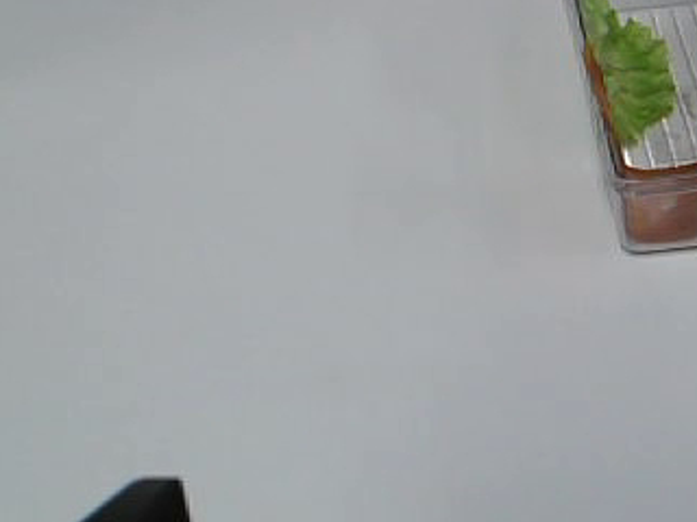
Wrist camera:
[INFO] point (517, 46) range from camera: 56.3 cm.
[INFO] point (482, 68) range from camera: 55.5 cm.
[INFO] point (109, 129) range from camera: 56.2 cm.
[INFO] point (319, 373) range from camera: 44.3 cm.
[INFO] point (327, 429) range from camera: 42.5 cm.
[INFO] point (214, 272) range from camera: 48.8 cm.
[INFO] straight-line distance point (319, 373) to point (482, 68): 20.1 cm.
